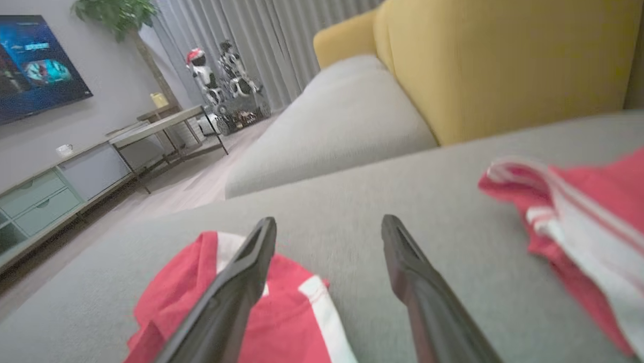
Check which of the surface at (37, 280) and the seat @ (453, 197) is farther from the camera. surface at (37, 280)
Check which of the surface at (208, 33) and the surface at (560, 66) is farther from the camera. surface at (208, 33)
Check which of the surface at (444, 179) and the surface at (142, 113) is farther from the camera. surface at (142, 113)
